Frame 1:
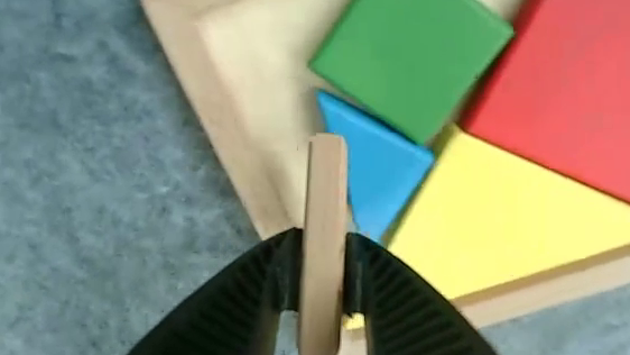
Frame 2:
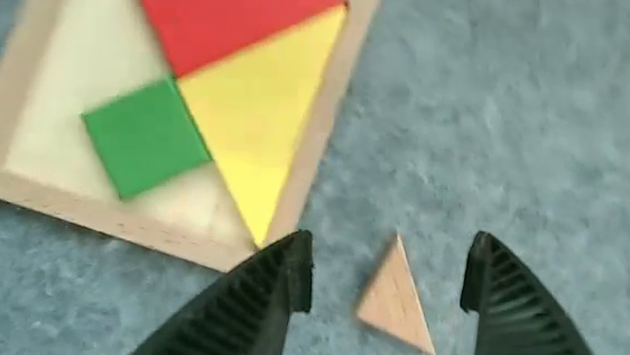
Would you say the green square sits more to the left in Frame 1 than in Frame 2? no
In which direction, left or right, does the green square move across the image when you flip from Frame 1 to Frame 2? left
